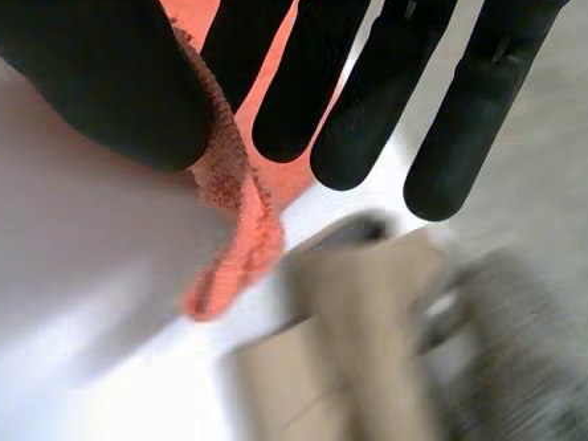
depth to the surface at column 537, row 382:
19.1 cm
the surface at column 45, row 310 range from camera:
15.7 cm
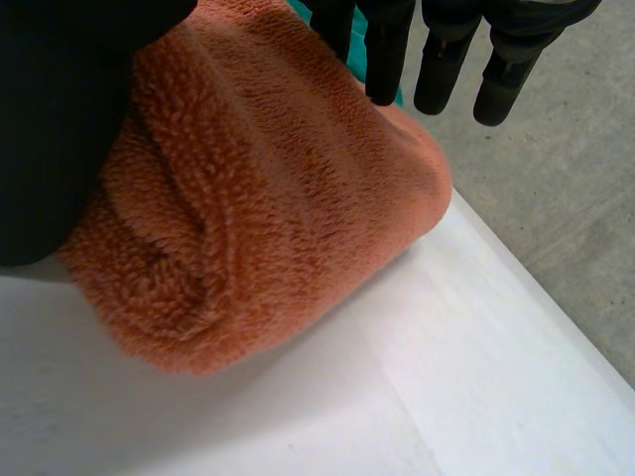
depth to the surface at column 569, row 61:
61.7 cm
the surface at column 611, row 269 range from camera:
54.4 cm
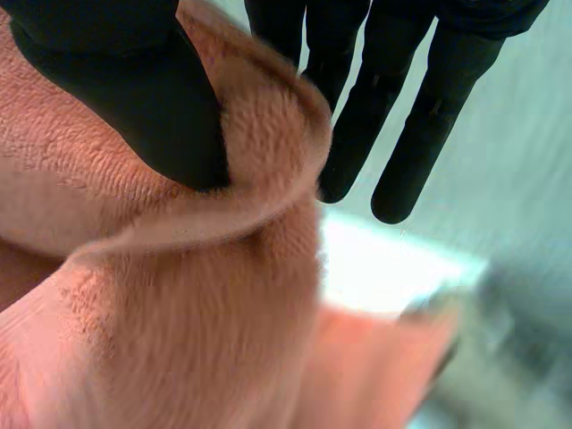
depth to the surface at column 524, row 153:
55.9 cm
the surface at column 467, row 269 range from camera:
58.1 cm
